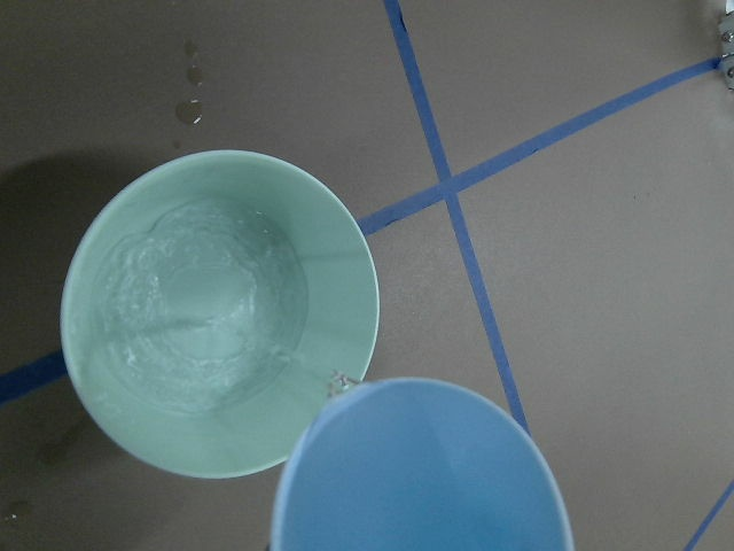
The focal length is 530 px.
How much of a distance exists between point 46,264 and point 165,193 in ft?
0.178

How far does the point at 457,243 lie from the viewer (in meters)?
0.317

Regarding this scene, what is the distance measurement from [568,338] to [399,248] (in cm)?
16.0

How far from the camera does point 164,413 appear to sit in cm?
21.5

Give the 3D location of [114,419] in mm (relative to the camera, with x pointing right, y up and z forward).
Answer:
(-86, -50, 180)

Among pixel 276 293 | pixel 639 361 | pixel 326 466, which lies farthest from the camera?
pixel 639 361

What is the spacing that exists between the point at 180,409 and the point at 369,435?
0.323 feet

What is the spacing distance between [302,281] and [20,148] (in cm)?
12.4

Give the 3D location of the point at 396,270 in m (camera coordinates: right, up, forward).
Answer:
(0.016, 0.002, 0.293)

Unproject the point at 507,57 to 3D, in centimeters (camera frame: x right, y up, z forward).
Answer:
(9.0, 13.8, 33.9)

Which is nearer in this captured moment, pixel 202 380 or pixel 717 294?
pixel 202 380

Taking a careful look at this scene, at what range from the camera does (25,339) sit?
198 mm

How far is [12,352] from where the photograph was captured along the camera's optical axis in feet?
0.642

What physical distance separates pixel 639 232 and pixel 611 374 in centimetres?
11.6

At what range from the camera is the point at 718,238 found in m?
0.498

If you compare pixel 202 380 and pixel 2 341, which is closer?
pixel 2 341

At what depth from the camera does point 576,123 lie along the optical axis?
0.379m

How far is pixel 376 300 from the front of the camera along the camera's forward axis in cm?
22.8

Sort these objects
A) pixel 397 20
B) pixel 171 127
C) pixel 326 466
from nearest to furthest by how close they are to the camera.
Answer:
pixel 326 466, pixel 171 127, pixel 397 20

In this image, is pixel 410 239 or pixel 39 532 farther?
pixel 410 239

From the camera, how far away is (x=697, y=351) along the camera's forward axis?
479 millimetres

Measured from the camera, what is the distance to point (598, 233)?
0.394 metres

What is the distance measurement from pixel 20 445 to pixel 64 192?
0.097 m
